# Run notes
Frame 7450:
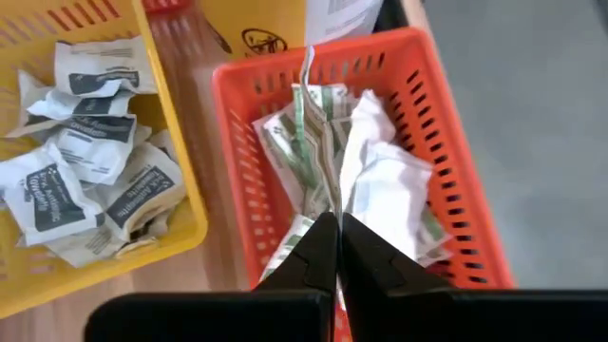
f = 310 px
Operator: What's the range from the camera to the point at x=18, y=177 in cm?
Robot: 15.7
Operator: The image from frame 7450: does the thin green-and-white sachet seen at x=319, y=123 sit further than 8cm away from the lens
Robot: Yep
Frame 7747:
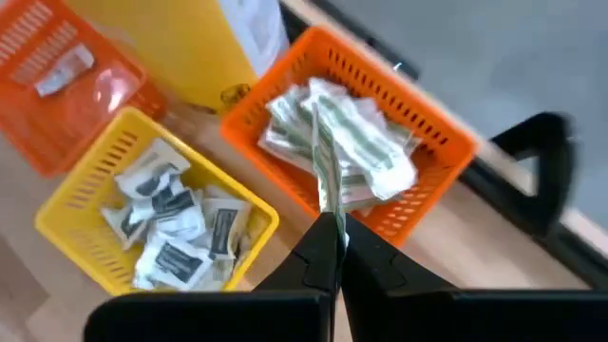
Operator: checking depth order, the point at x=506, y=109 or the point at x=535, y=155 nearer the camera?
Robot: point at x=535, y=155
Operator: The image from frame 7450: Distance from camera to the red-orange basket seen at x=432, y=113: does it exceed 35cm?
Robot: Nope
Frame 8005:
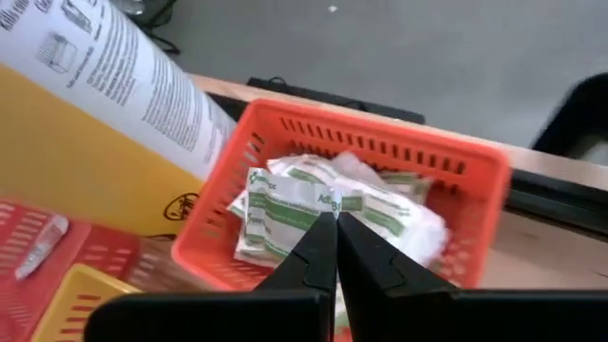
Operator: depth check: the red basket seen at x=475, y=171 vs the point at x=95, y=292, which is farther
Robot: point at x=95, y=292
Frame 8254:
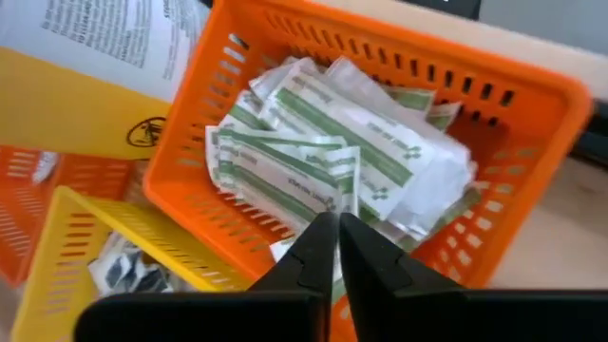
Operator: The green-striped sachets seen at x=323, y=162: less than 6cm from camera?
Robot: Nope
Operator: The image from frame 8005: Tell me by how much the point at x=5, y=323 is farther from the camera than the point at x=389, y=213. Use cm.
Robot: 7.7
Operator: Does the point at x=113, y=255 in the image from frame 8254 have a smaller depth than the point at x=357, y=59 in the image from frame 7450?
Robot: Nope
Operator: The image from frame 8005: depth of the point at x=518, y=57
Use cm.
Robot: 111.0
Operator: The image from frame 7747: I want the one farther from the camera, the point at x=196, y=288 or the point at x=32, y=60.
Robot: point at x=32, y=60
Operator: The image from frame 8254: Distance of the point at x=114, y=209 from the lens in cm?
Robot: 18.2
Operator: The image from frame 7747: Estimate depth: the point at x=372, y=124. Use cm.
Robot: 23.5
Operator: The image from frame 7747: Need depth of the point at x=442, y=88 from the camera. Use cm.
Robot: 114.1
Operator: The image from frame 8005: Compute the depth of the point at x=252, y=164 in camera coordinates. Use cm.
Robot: 21.0
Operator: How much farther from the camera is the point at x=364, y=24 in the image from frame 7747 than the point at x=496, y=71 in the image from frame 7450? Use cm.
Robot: 28.8
